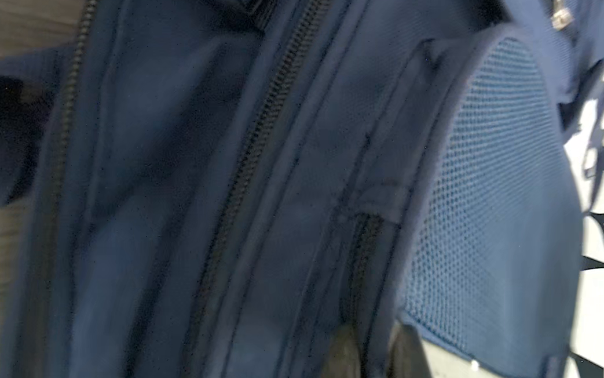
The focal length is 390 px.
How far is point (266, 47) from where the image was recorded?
0.326ft

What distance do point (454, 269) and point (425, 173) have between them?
0.058m

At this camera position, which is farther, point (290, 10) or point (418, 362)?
point (290, 10)

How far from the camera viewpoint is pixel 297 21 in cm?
9.7

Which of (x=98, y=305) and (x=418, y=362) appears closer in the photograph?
(x=418, y=362)

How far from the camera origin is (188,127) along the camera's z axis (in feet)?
0.380

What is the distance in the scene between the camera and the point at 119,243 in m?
0.114

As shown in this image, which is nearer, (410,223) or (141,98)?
(410,223)

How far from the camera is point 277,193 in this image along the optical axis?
9.5 cm

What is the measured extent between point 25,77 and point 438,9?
0.404ft

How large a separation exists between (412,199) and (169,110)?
0.229ft

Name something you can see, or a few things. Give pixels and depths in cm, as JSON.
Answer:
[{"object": "navy fabric", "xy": [161, 157], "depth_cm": 11.6}]

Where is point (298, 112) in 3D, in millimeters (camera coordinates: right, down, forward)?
(0, -18, 95)

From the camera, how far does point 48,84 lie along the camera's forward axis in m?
0.118

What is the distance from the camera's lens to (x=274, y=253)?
96 mm

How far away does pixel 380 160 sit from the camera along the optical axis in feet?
0.300

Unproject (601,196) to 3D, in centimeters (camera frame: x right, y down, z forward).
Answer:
(52.5, 1.6, 61.3)

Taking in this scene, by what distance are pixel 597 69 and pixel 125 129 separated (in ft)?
0.907
